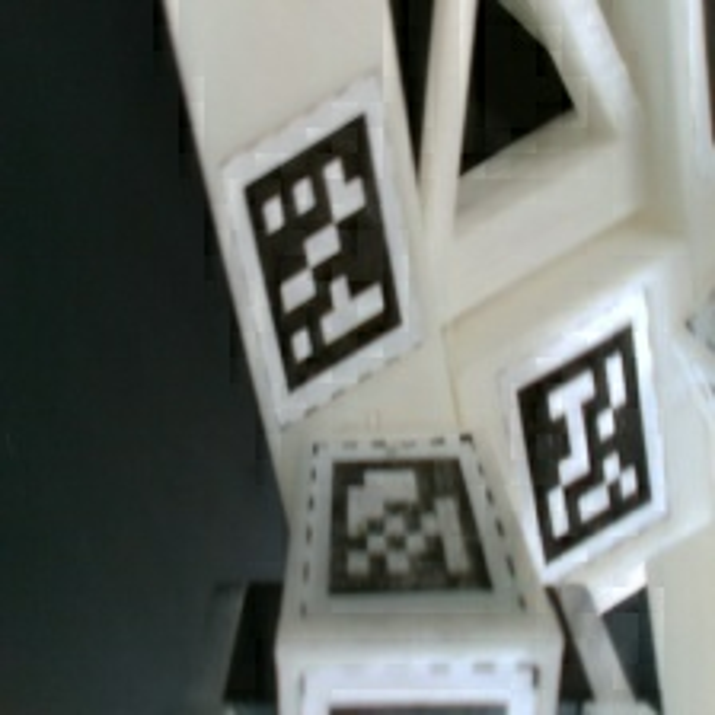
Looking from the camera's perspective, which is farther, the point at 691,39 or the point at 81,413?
the point at 81,413

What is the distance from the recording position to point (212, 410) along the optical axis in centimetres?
18.5

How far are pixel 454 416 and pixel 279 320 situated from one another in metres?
0.04

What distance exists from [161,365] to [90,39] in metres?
0.06

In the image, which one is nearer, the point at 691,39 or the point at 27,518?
the point at 691,39

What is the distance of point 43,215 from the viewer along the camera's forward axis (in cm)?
17.2

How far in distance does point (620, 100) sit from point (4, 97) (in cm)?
18.7

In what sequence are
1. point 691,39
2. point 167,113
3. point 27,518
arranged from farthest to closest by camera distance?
point 27,518 → point 167,113 → point 691,39

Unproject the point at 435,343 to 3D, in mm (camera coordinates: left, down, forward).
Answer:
(-18, -1, 121)

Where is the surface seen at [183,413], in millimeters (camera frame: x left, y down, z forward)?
(65, 13, 184)

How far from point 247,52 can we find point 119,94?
0.284 feet

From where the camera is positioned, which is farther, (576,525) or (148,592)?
(148,592)

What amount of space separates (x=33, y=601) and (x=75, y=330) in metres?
0.07

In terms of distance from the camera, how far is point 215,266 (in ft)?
0.58

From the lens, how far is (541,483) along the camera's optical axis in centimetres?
12.8

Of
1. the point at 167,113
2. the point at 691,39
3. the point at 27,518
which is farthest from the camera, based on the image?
the point at 27,518

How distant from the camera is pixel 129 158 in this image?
6.68 inches

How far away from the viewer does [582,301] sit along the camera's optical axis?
0.406ft

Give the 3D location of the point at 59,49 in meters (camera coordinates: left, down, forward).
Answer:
(0.098, -0.055, 0.164)

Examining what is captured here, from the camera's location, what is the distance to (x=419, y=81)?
16.8 cm

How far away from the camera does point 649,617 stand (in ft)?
0.67

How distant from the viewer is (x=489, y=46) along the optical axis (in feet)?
0.55

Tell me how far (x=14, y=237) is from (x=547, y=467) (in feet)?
0.58
